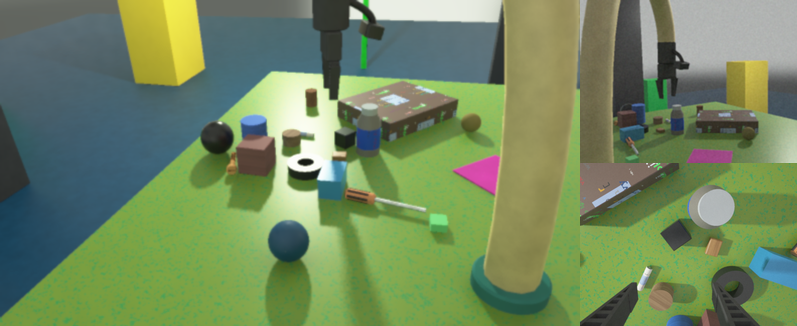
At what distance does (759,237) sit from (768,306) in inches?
5.43

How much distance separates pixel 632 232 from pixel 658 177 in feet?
0.299

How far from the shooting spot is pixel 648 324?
0.859 feet

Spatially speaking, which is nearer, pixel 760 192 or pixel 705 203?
pixel 705 203

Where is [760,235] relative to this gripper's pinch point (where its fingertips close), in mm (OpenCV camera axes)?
(128, -54, 107)

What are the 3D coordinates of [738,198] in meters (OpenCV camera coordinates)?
(0.075, -0.069, 0.208)

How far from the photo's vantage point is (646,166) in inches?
6.12

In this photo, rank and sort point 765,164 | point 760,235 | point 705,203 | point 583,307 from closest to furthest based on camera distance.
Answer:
point 705,203
point 765,164
point 760,235
point 583,307

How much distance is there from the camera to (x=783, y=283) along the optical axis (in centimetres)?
20.7

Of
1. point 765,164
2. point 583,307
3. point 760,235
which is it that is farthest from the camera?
point 583,307

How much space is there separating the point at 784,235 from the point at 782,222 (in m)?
0.022

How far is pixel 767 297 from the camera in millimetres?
256

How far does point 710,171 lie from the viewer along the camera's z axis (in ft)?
0.647

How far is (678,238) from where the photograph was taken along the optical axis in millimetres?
189

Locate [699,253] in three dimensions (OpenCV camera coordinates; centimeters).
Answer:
(1.8, 1.5, 22.9)

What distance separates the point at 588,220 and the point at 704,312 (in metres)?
0.244

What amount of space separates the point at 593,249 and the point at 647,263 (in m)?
0.087

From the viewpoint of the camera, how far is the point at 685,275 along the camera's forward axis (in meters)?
0.238

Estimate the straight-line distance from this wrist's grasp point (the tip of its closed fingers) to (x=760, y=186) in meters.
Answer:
0.193

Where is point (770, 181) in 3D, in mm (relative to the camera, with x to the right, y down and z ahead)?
(121, -93, 203)

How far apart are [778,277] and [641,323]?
9.86 inches

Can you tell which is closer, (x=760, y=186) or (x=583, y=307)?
(x=760, y=186)

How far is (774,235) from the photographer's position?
225 mm

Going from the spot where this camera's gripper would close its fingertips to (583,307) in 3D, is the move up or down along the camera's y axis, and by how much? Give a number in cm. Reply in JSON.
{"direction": "down", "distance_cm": 7.4}

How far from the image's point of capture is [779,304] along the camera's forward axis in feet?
0.855
